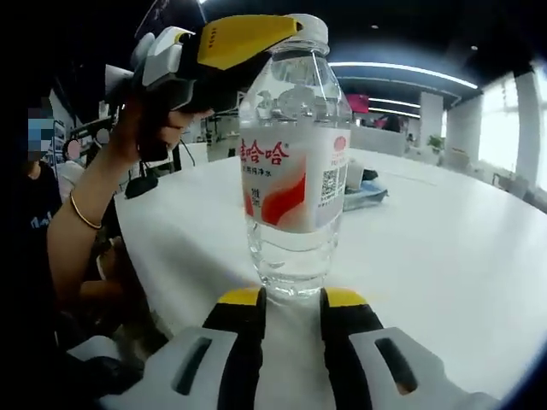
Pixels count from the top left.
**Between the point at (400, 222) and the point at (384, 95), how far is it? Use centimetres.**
Just about 522.3 centimetres.

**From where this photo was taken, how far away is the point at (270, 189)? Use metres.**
Depth: 0.082 metres.

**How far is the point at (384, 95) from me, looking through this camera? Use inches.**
It's about 144.7 inches away.

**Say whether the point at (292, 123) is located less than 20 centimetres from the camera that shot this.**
Yes.

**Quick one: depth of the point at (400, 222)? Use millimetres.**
Close to 228 millimetres.

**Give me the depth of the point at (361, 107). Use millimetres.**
Around 2995 millimetres.

